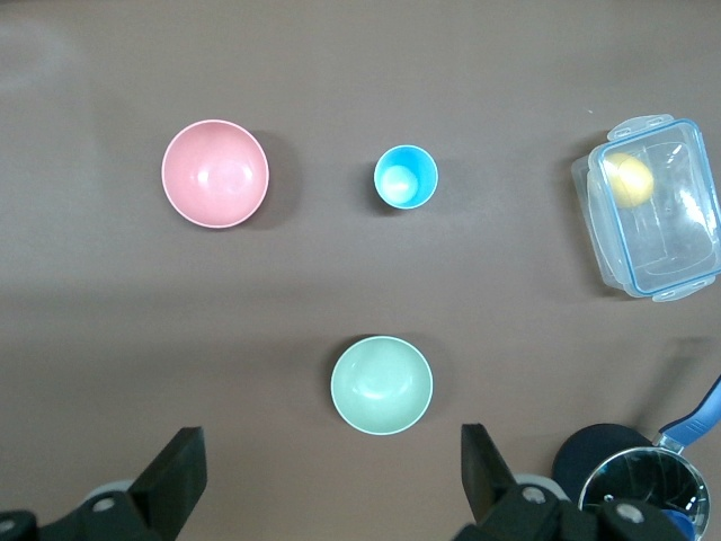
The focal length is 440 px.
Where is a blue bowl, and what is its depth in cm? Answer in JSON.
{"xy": [407, 171], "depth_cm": 58.7}
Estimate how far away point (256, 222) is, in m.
0.603
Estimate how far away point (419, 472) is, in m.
0.638
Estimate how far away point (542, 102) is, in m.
0.596
